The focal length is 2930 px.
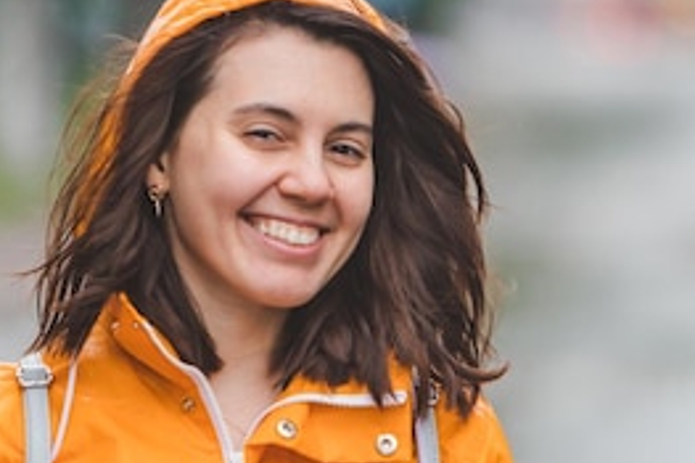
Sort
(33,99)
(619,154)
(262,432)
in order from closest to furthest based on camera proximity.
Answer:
(262,432), (33,99), (619,154)

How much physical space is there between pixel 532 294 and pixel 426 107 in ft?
49.9

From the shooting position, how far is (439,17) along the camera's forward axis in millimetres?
69154

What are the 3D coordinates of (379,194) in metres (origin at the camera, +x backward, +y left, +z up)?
(-3.34, -0.04, 0.04)

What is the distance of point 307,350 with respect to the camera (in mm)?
3190

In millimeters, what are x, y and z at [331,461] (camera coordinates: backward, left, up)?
(-3067, 17, -240)

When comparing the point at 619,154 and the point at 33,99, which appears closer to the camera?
the point at 33,99

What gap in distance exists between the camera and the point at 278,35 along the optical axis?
10.3ft

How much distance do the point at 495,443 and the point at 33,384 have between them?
0.51 m

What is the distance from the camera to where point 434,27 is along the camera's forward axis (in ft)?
216

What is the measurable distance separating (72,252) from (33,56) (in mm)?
24008

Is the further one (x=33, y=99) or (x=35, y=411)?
(x=33, y=99)

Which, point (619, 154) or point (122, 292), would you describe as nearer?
point (122, 292)

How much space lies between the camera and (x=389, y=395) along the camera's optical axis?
314 cm

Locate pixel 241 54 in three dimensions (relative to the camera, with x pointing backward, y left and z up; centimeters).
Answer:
(-314, 11, 19)

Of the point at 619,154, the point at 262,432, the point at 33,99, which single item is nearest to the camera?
the point at 262,432

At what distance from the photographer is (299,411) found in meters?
3.07

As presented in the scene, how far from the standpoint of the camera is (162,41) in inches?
123

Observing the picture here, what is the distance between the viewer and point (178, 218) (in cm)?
322

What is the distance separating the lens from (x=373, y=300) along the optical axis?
3288 millimetres

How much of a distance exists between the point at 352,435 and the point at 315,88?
37 centimetres

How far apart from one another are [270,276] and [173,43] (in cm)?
27

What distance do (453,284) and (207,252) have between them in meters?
0.33
